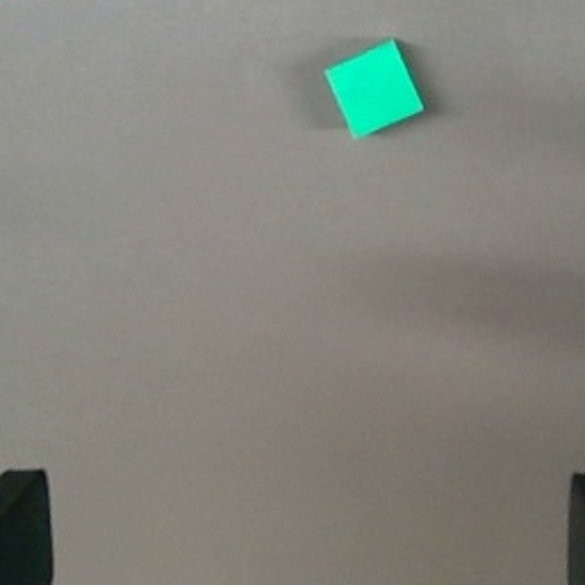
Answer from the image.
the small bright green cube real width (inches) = 1.4
